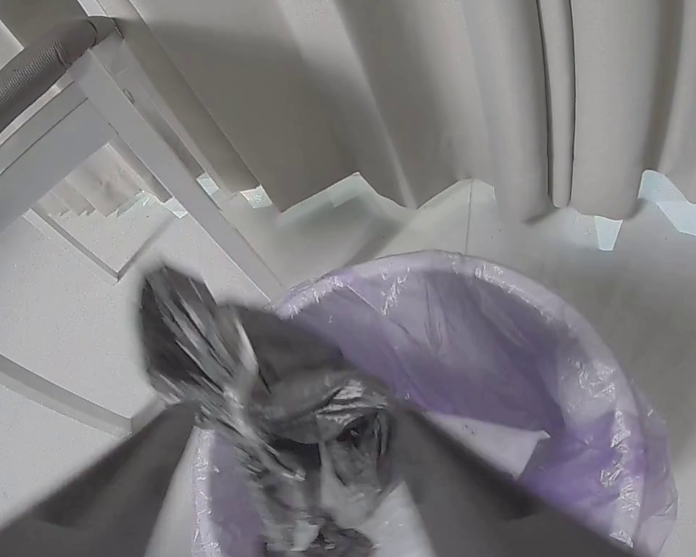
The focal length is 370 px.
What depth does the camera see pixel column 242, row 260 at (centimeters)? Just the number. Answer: 40.2
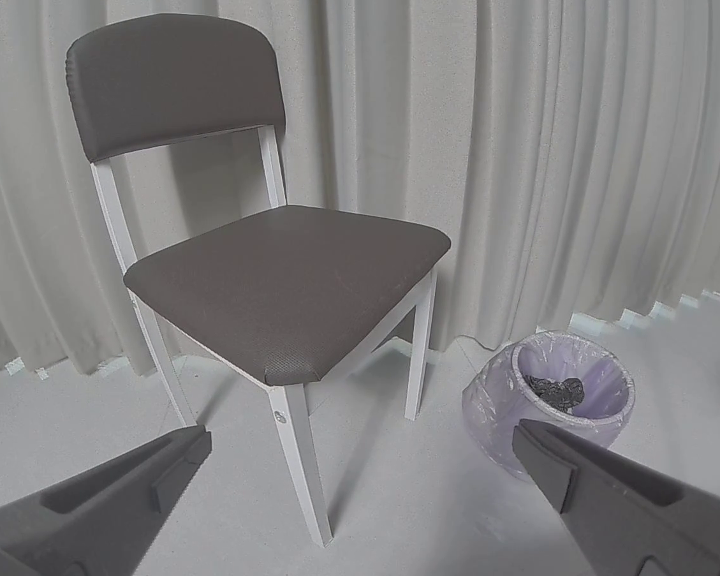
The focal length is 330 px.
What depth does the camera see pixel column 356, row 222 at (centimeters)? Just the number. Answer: 56.9
